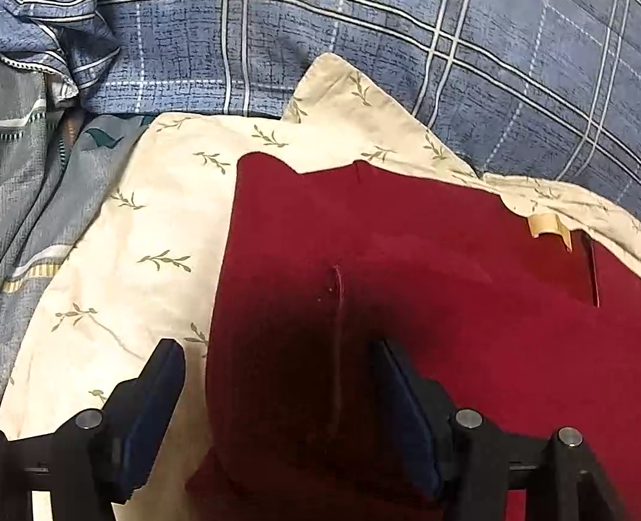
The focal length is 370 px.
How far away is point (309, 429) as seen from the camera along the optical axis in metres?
0.10

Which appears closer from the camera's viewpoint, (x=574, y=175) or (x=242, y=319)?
(x=242, y=319)

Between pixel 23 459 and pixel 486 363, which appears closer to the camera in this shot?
pixel 23 459

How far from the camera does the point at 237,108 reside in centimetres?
25.3

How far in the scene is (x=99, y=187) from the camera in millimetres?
172

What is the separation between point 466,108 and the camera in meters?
0.24

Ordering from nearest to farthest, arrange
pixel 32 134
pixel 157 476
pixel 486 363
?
pixel 157 476, pixel 486 363, pixel 32 134

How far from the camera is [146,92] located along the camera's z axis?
0.24m

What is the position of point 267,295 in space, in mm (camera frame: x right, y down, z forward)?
(-17, 12, 122)

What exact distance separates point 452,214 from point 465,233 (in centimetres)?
1.4

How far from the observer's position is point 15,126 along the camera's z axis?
0.17 meters

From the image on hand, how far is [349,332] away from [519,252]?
147 millimetres

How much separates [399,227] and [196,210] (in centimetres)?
10.2

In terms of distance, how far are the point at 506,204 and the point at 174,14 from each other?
0.899 feet

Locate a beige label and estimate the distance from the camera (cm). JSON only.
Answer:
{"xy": [547, 224], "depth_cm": 22.5}

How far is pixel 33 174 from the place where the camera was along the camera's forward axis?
0.17 meters

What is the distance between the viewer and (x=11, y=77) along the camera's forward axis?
16.8 cm

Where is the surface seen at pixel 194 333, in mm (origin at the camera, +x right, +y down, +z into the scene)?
(-48, 28, 135)

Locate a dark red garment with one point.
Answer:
[478,312]

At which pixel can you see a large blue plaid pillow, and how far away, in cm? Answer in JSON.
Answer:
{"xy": [388, 5], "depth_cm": 20.2}
